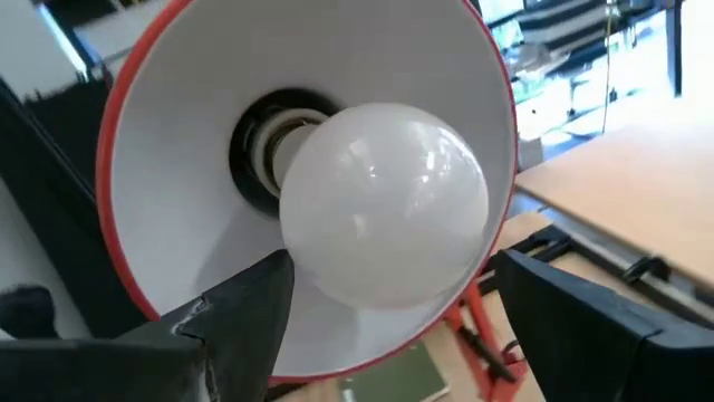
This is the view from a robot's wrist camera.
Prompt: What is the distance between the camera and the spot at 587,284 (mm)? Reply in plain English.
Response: I'd say 80 mm.

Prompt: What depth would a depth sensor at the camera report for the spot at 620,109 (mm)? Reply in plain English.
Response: 2997 mm or so.

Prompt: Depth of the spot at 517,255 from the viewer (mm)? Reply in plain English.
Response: Somewhere near 99 mm.

